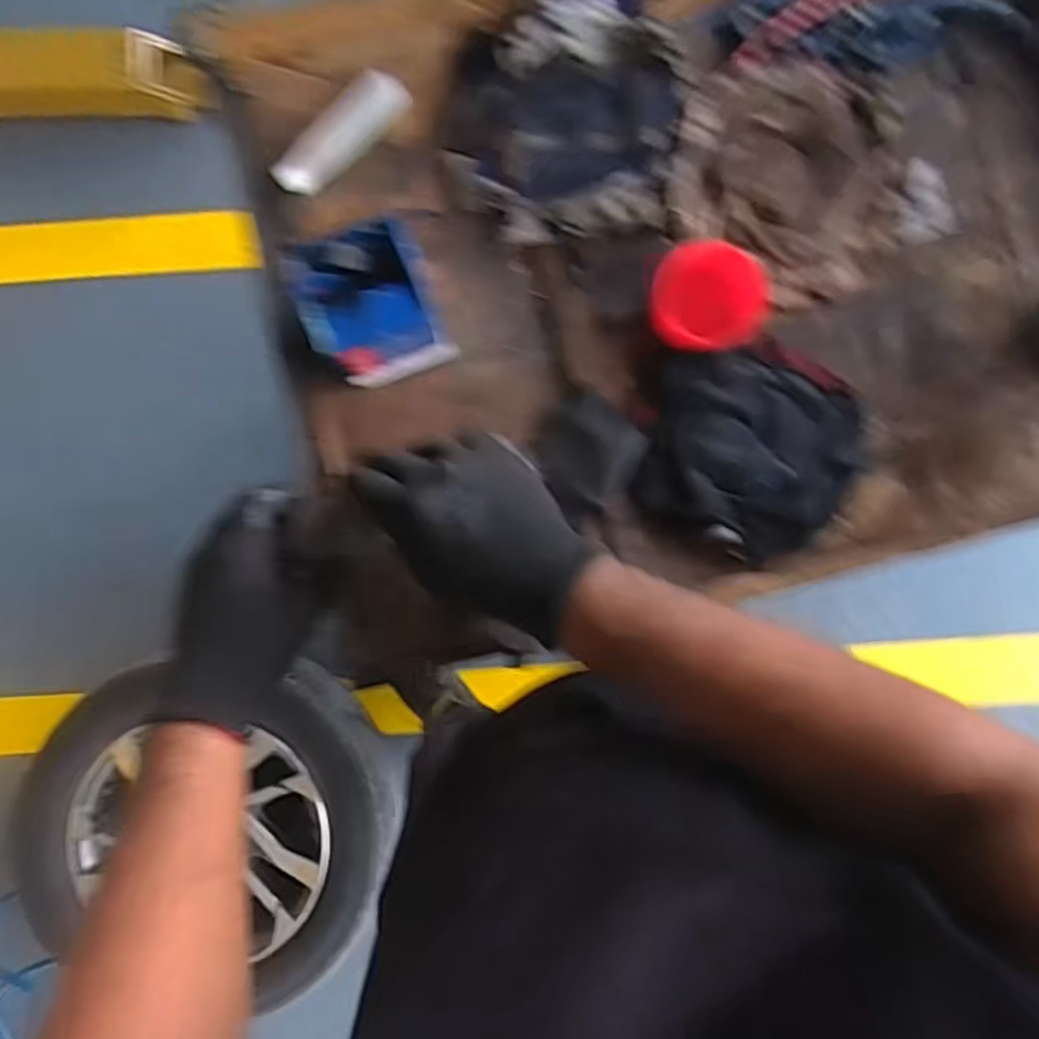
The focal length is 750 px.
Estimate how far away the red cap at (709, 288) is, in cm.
51.3
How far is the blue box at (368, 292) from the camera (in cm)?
51.8
